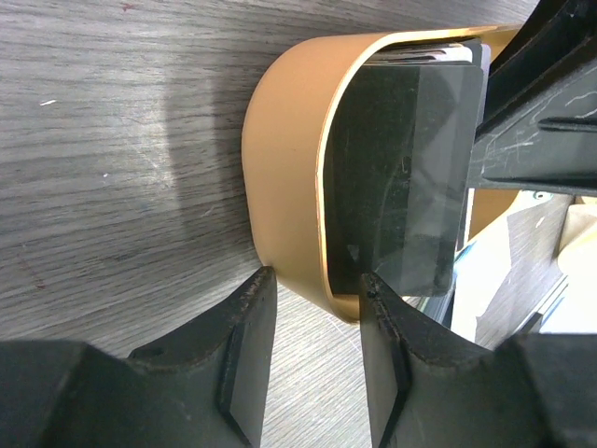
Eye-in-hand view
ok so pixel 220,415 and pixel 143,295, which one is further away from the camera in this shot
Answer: Pixel 143,295
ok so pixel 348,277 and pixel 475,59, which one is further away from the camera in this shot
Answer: Pixel 348,277
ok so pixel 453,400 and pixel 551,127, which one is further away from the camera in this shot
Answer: Pixel 551,127
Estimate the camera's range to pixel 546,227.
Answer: 49.3 cm
